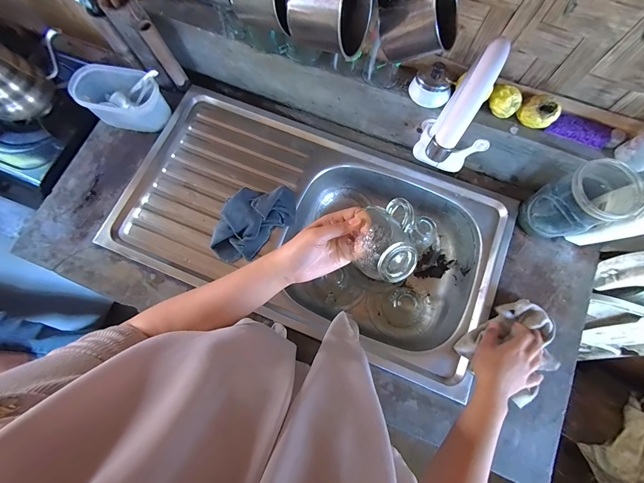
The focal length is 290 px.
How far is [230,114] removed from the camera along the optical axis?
0.671m

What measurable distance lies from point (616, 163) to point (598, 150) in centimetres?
3.9

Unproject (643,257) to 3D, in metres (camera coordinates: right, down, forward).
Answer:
(0.562, 0.028, 0.510)

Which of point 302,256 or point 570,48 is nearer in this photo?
point 302,256

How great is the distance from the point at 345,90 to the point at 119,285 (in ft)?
1.902

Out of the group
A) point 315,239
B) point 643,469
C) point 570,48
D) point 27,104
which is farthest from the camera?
point 643,469

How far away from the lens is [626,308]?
62.2 cm

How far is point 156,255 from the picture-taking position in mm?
579

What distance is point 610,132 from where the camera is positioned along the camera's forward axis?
0.480 m

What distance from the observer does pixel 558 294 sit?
21.82 inches

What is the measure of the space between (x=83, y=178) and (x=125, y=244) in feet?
0.614

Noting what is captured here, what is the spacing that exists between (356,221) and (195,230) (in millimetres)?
388

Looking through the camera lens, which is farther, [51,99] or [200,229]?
[51,99]

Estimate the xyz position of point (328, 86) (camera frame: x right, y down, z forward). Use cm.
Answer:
(1.2, -30.3, 57.0)

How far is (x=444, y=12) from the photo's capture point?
30.1 cm

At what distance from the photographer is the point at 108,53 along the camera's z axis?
2.568ft

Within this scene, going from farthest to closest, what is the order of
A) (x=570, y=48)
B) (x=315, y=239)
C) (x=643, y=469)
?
(x=643, y=469)
(x=570, y=48)
(x=315, y=239)

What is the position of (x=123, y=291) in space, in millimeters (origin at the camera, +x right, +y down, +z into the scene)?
(-385, 98, 567)

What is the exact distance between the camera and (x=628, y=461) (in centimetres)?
104.0

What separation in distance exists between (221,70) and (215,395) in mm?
664

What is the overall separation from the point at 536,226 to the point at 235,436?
2.034ft

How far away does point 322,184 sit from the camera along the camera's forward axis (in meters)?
0.658

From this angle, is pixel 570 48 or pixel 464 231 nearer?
pixel 570 48
